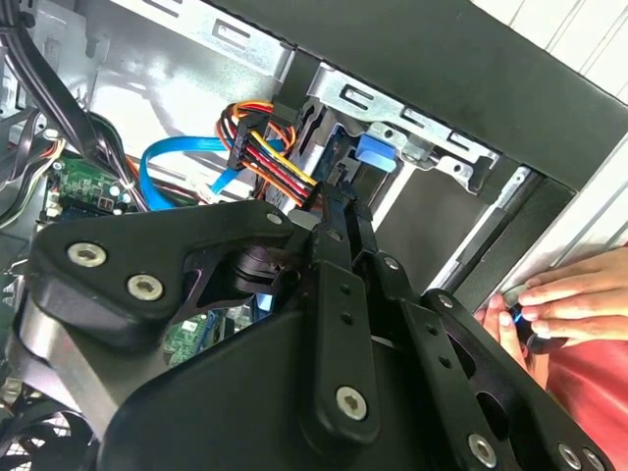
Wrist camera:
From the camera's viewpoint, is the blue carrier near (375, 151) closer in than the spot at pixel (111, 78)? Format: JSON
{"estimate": true}
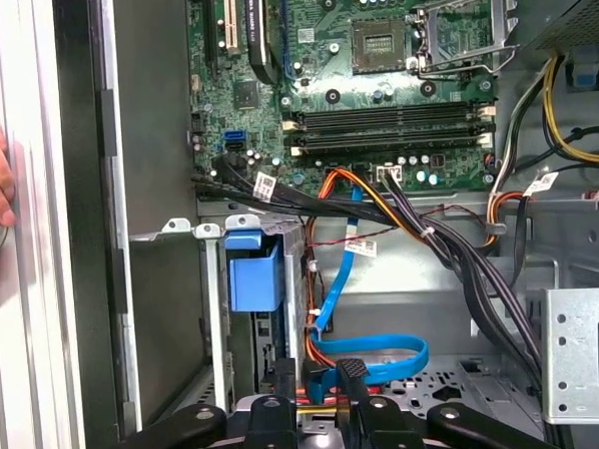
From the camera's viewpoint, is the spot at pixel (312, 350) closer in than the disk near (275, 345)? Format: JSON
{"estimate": false}
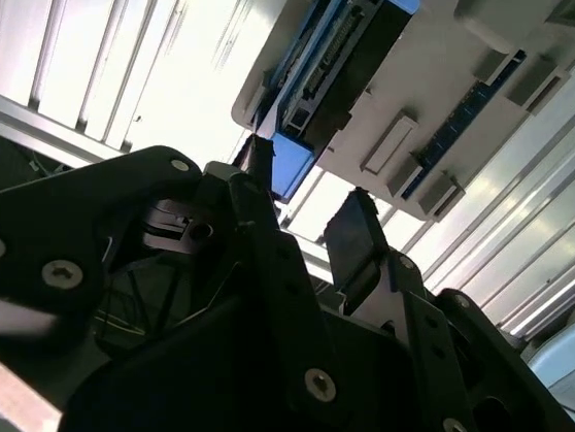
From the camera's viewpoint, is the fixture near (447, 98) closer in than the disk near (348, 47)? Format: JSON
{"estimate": false}
